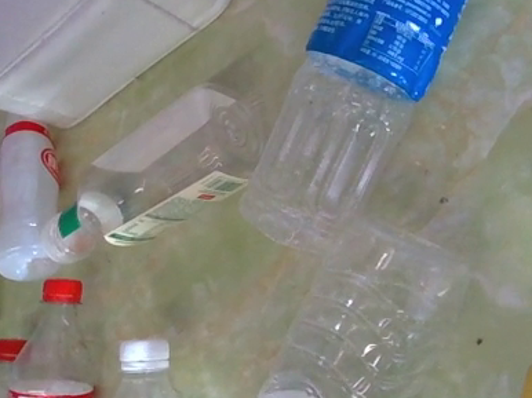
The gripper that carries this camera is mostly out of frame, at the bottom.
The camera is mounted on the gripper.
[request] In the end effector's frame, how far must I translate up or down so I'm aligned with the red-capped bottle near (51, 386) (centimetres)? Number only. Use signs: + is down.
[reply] 22.3
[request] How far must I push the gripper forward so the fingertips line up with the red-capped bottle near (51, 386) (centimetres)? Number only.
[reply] 22.3
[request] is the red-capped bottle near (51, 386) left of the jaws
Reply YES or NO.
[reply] YES
